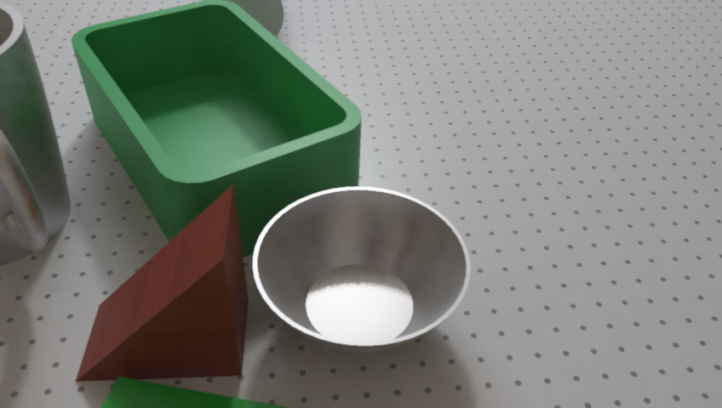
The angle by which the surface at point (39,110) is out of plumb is 3°.
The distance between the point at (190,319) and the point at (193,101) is 205 mm.
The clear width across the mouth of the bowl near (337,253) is 87 mm.
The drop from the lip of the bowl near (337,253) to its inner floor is 31 mm.
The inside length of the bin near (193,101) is 158 mm.
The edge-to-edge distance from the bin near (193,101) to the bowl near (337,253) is 15 mm.
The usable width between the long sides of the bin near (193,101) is 89 mm.
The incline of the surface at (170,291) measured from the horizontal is 46°.
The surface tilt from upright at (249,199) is 0°.
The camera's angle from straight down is 49°.
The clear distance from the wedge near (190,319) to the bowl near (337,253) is 6 mm.
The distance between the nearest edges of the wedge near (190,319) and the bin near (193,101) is 21 mm.
